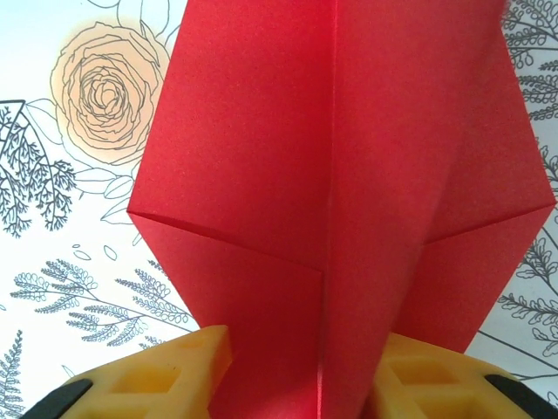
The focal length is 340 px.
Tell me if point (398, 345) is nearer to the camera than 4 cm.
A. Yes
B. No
B

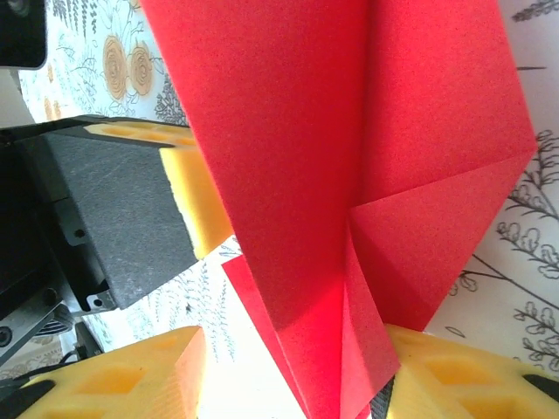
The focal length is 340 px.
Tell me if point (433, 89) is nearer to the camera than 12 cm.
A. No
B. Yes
B

